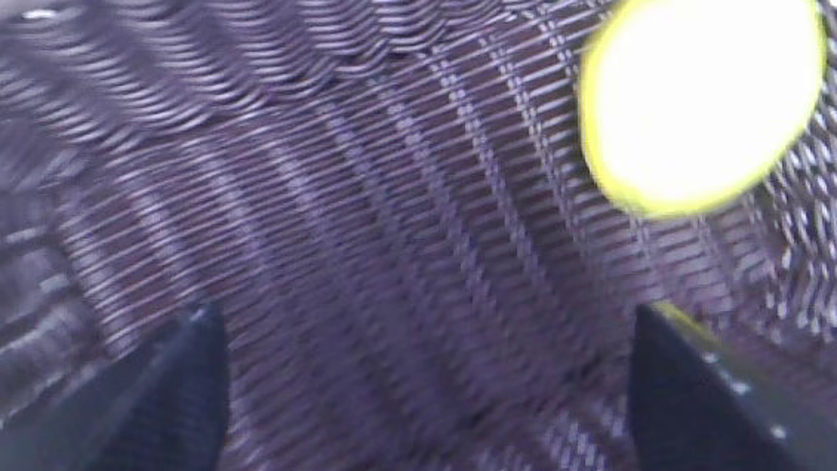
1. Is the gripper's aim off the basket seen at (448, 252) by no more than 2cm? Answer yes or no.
No.
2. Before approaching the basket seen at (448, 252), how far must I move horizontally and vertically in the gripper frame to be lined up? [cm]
0.8cm right, 4.8cm down.
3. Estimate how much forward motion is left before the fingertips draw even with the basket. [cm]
Approximately 13.2cm.
